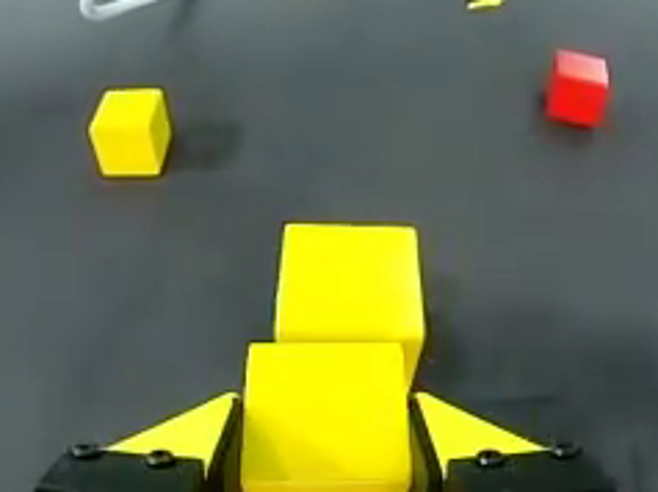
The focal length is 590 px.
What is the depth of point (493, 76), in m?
0.340
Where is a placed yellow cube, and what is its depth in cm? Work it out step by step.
Position in the image: (349, 277)
Opposite edges: (279, 299), (422, 306)
Span in the image = sqrt((422 - 279)^2 + (306 - 299)^2) = 143 px
Actual span ≈ 2.9 cm
Depth = focal length * actual span / span in the image = 590 * 2.9 / 143 = 12.0 cm
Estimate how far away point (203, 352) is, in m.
0.205
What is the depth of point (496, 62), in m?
0.351
